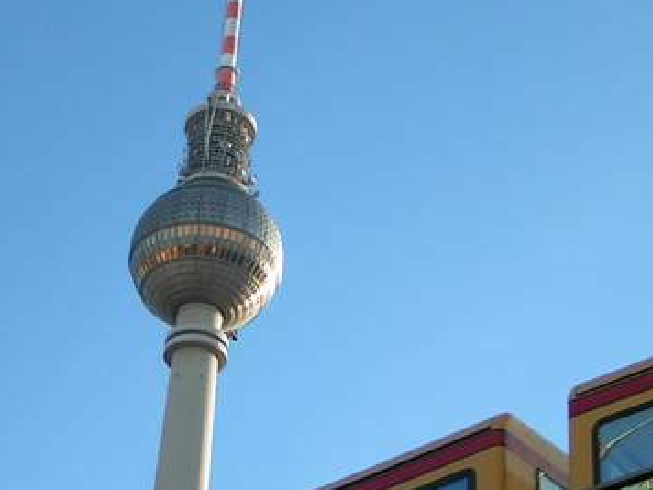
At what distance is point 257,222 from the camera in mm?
66185

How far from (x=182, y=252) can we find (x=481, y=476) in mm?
49961

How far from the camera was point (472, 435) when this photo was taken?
1538 centimetres

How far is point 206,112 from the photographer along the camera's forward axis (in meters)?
70.3

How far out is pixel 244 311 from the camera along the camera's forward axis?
2602 inches

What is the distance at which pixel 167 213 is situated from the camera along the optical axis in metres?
65.3

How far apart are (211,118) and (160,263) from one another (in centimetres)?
744

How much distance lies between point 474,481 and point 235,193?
170 feet

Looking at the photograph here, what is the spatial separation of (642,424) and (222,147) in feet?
184

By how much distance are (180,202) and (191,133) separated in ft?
19.4

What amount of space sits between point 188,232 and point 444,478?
49.8 metres

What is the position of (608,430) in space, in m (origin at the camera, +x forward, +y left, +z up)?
(14.33, -2.19, -1.44)

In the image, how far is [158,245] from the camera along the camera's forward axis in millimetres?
65161

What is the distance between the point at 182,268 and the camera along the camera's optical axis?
213ft

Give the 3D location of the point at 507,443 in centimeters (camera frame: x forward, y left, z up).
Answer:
(1512, -149, -163)

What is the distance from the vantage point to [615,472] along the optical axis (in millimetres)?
14099

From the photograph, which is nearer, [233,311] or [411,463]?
[411,463]

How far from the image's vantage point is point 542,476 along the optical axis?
15.5 metres

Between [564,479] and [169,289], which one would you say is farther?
[169,289]

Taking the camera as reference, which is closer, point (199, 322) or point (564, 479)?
point (564, 479)

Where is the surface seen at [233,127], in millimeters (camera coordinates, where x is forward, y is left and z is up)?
(70274, 3540, 4484)
